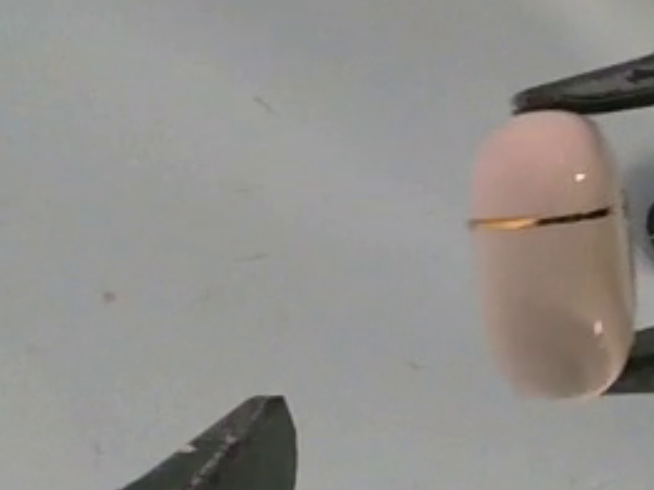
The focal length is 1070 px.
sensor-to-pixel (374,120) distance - 18.8 inches
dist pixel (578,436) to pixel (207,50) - 9.2 inches
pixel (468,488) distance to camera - 17.6 inches
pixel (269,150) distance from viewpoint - 18.0 inches
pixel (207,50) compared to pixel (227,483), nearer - pixel (227,483)
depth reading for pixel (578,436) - 18.6 inches
